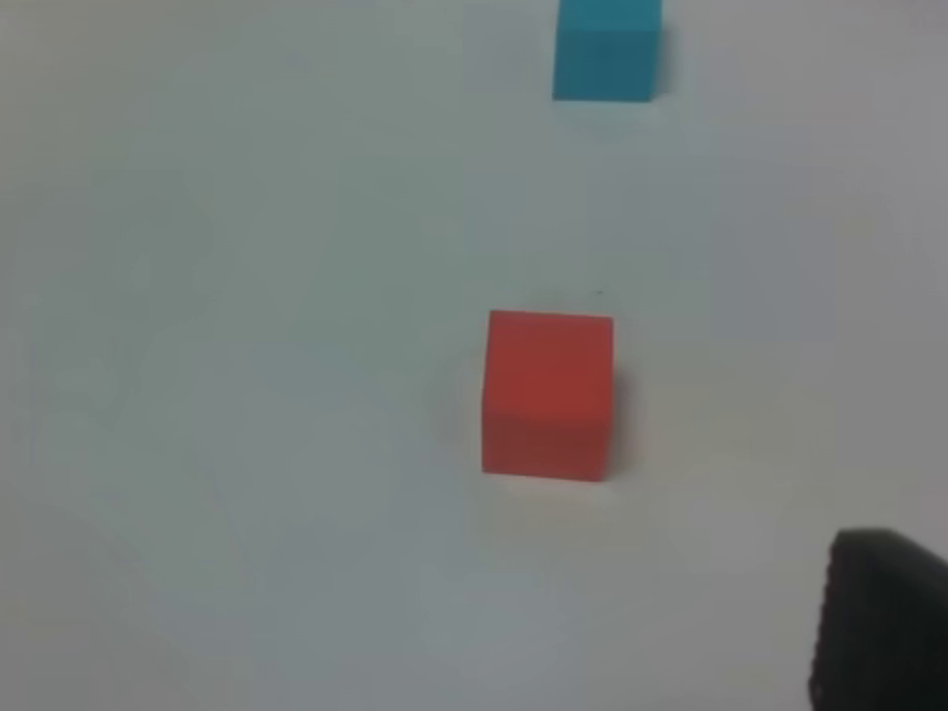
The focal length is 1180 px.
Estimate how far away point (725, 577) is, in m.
0.372
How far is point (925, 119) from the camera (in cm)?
48.8
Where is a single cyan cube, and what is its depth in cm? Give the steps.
Pixel: (609, 32)
Endpoints: (557, 30), (660, 33)
Size in pixels = sqrt((660 - 557)^2 + (33 - 30)^2) = 103 px
True size ≈ 4.0 cm
Distance from the camera = focal length * true size / size in pixels = 1180 * 4.0 / 103 = 45.8 cm
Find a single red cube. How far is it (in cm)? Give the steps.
Pixel: (546, 397)
Endpoints: (543, 476), (554, 314)
Size in pixels = sqrt((554 - 543)^2 + (476 - 314)^2) = 162 px
True size ≈ 5.4 cm
Distance from the camera = focal length * true size / size in pixels = 1180 * 5.4 / 162 = 39.3 cm
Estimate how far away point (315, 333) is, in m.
0.442
